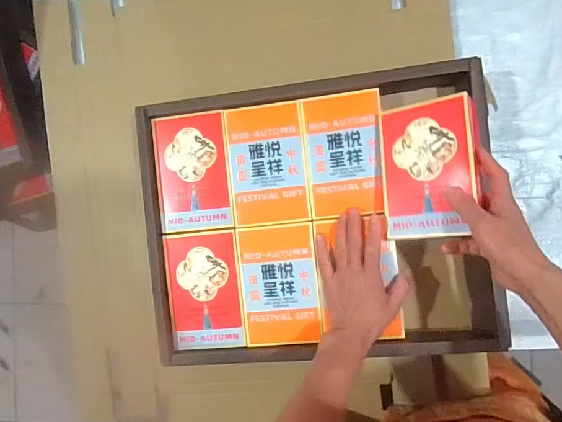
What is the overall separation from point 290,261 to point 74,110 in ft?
1.29

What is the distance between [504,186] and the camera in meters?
0.42

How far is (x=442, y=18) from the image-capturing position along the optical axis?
20.93 inches

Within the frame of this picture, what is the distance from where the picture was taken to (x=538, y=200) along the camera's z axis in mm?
534

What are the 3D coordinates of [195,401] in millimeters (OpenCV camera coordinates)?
(-127, 282, 599)

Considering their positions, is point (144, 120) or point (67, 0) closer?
point (144, 120)

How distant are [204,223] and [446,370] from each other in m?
0.38

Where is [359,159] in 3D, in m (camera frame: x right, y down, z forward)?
(0.096, -0.063, 0.500)

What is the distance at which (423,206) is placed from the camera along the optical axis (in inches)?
17.76

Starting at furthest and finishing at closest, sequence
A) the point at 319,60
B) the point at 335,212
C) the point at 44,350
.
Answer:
the point at 44,350, the point at 319,60, the point at 335,212

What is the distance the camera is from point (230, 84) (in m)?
0.60

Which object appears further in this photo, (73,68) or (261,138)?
(73,68)

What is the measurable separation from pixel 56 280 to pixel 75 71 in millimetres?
1047

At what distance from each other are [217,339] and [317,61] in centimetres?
40.9

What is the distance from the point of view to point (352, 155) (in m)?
0.50

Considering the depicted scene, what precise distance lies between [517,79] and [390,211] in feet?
0.85

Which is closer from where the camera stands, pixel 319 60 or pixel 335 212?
pixel 335 212

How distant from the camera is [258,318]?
51.8 cm

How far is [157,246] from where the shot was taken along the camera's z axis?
534mm

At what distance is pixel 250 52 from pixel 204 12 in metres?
0.09

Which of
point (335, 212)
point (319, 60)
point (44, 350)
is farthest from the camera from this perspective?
point (44, 350)

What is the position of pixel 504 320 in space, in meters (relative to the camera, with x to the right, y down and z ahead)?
(0.254, 0.125, 0.469)

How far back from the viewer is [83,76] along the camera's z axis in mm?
601
